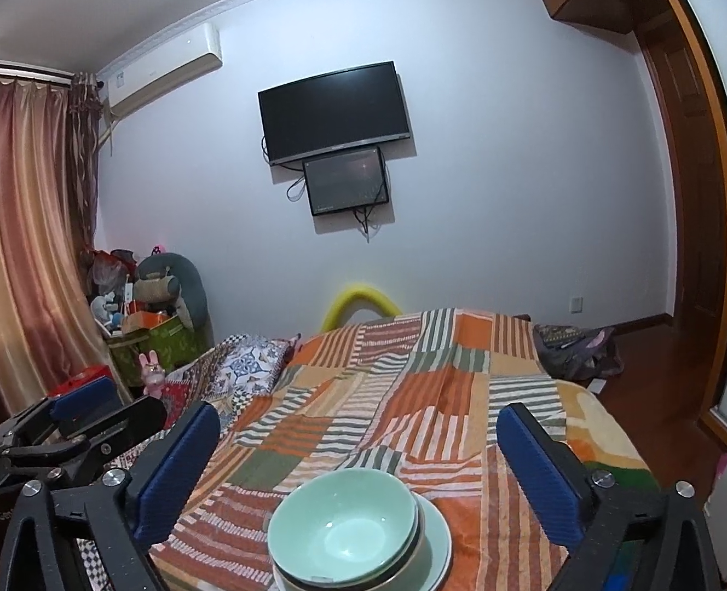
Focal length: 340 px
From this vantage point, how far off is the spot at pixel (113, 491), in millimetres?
57 millimetres
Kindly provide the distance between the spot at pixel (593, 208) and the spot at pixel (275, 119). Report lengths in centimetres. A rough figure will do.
182 centimetres
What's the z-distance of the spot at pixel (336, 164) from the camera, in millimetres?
1580 millimetres
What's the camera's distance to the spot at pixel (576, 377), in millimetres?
1387 millimetres
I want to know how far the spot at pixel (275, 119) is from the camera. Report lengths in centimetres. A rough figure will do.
154 centimetres
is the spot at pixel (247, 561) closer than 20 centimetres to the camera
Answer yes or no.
No
